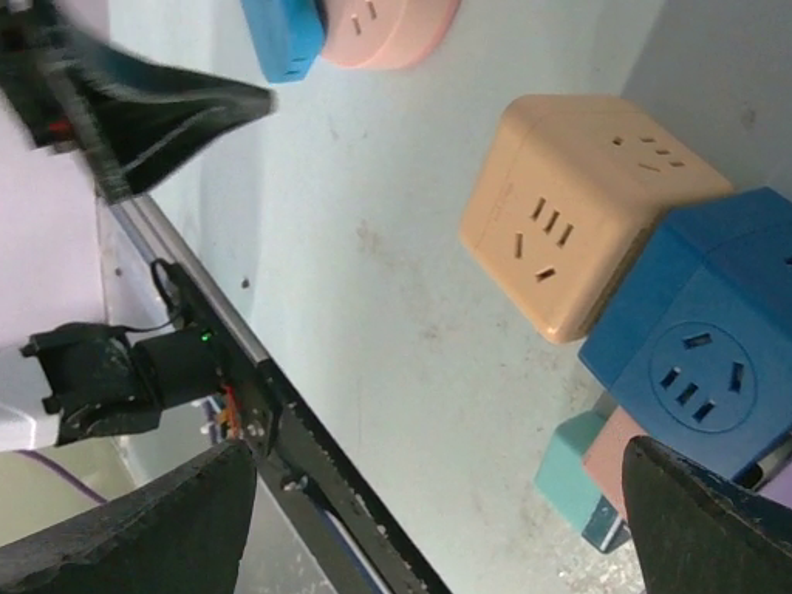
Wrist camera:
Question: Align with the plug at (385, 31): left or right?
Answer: left

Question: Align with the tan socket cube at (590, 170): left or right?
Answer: right

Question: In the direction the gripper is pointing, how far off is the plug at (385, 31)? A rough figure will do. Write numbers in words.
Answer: twenty centimetres

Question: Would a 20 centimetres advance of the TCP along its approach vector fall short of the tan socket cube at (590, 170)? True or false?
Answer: false

